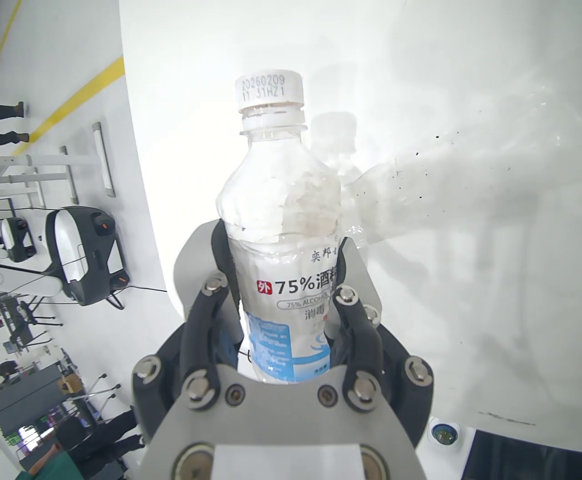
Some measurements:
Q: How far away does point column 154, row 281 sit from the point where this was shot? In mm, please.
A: 1472 mm.
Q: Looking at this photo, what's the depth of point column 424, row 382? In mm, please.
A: 64 mm.
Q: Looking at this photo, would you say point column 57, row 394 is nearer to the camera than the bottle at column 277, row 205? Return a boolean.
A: False
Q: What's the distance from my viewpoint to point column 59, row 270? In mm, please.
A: 1352 mm.
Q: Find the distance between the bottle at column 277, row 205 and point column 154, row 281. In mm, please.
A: 1667 mm.
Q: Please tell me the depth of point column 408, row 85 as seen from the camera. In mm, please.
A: 115 mm.
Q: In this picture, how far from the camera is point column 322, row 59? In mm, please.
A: 131 mm.
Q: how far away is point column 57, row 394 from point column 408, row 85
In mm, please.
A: 5857 mm.
